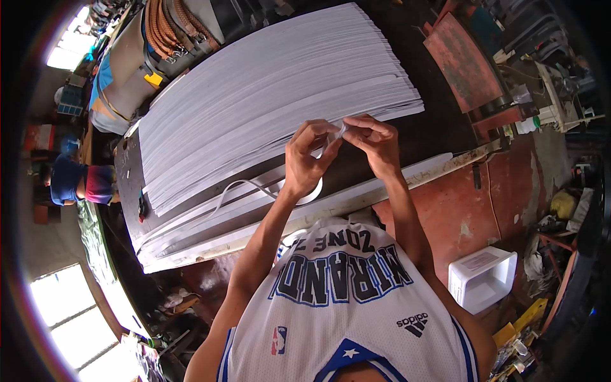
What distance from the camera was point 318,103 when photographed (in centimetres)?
51.4

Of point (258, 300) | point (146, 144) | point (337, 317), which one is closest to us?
point (337, 317)

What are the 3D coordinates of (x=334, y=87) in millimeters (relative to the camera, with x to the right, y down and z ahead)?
(51, -298, 503)

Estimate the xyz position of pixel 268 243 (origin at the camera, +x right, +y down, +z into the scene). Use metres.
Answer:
(-0.089, 0.095, 0.345)

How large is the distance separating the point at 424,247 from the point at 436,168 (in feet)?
0.925

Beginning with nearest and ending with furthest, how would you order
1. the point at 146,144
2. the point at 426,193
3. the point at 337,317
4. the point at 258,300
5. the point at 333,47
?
1. the point at 337,317
2. the point at 258,300
3. the point at 333,47
4. the point at 146,144
5. the point at 426,193

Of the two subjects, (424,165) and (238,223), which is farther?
(238,223)

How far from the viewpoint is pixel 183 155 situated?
577 mm

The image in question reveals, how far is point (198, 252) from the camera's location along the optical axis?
61.3 centimetres

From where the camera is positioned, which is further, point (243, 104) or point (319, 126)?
point (243, 104)

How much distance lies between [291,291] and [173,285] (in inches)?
76.72

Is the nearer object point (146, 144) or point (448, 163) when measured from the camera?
point (448, 163)

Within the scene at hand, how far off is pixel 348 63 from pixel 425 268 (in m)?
0.578

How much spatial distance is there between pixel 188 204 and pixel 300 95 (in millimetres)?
547

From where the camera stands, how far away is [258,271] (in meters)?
0.346

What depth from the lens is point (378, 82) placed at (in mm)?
488

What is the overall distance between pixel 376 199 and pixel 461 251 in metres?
1.302

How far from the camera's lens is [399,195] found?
0.338 m

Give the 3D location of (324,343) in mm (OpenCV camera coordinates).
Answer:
(9, 172, 173)

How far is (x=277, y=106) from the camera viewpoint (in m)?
0.523

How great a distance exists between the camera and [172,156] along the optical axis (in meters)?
0.584

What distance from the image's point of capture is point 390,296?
0.752 ft

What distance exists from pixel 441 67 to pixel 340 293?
28.47 inches
